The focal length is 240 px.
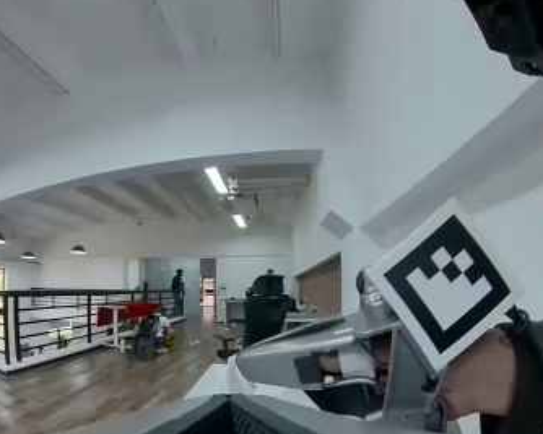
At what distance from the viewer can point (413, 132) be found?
99.9cm

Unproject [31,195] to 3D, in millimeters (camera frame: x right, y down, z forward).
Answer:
(-2764, -423, 2135)

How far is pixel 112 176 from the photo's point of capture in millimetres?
2123

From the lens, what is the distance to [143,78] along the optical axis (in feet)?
7.40

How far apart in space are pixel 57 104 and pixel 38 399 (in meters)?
3.24

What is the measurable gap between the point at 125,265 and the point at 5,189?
279.9cm

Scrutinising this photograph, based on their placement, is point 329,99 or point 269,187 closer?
point 329,99

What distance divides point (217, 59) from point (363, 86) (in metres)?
1.50

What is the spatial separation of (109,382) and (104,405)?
566mm

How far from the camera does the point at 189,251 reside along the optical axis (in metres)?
5.04

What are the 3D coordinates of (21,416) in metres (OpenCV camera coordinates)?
(-1.884, 1.436, 0.860)

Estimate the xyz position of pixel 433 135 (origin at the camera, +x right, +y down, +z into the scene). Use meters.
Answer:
(0.592, -0.316, 0.865)

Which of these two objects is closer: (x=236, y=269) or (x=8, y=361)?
(x=8, y=361)

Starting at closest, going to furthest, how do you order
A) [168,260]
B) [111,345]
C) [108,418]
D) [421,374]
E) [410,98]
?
[421,374] → [410,98] → [108,418] → [111,345] → [168,260]

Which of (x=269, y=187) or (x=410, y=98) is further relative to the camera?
(x=269, y=187)

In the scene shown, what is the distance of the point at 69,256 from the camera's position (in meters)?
4.10

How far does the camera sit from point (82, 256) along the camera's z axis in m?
4.30

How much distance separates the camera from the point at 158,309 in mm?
3615

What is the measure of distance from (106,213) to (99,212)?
144 mm

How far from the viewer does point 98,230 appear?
179.78 inches

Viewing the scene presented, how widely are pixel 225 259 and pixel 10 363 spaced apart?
4.15 meters

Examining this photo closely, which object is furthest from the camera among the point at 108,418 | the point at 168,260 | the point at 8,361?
the point at 168,260

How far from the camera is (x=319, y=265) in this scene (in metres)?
3.51
